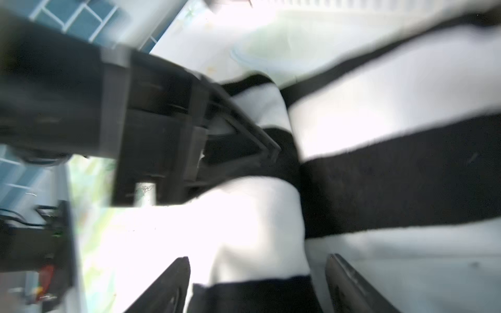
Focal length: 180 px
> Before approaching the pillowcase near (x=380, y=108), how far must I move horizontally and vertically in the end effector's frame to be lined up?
Right by 4.1 in; up by 2.3 in
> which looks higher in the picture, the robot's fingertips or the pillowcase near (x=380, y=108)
The pillowcase near (x=380, y=108)
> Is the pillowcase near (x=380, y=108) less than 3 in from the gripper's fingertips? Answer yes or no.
No
